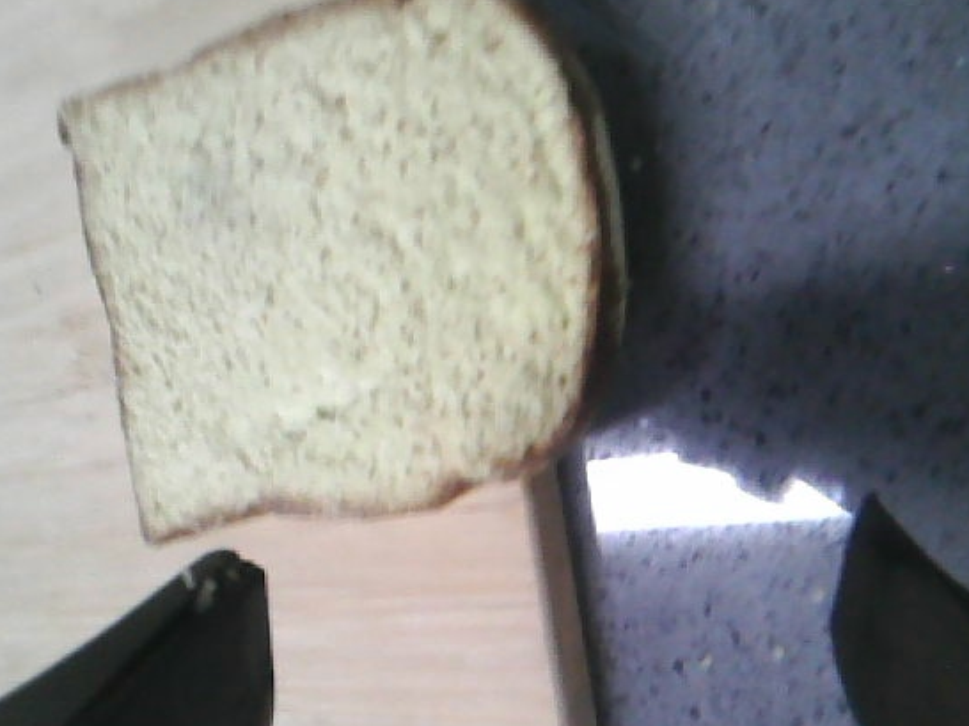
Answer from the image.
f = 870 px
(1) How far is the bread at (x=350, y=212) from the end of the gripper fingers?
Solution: About 11 cm
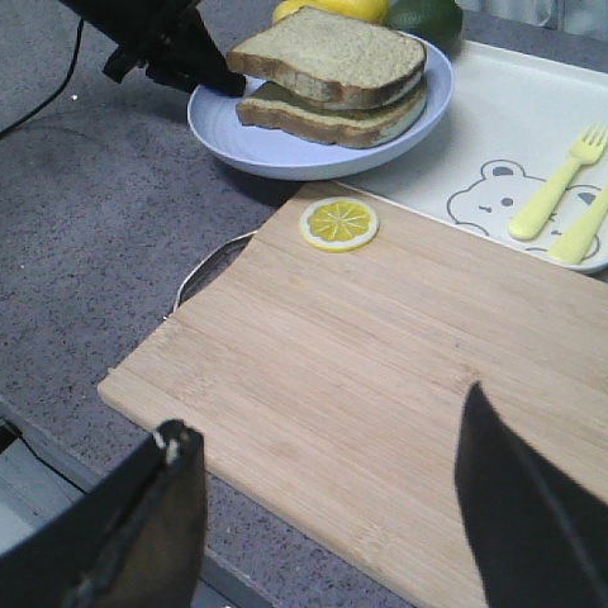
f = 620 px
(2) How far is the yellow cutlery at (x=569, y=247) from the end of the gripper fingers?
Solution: About 38 cm
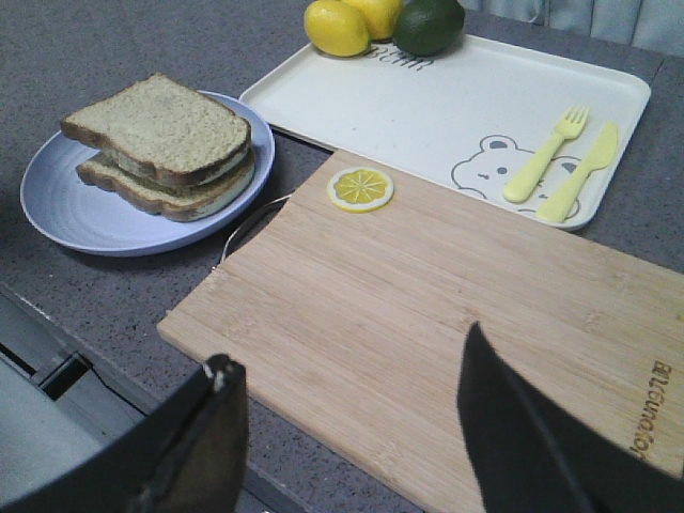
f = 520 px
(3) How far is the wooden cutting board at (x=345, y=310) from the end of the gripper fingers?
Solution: About 26 cm
